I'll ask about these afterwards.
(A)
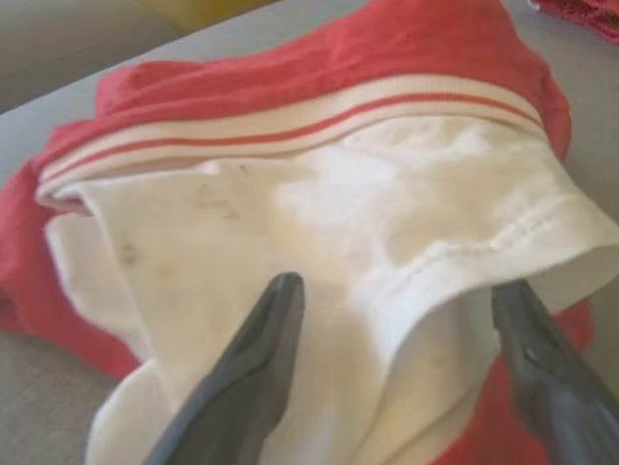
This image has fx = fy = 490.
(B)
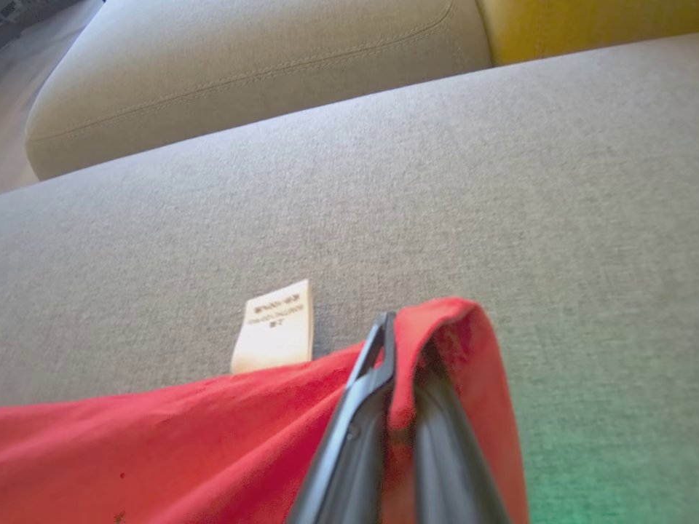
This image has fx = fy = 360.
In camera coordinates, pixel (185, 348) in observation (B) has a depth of 149mm.
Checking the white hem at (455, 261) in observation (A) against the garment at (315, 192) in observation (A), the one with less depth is the white hem.
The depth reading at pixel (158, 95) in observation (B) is 403mm.
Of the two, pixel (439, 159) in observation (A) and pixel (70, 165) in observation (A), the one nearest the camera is pixel (439, 159) in observation (A).
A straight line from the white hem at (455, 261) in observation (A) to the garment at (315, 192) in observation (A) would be 46mm long.
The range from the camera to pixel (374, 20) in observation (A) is 160mm.
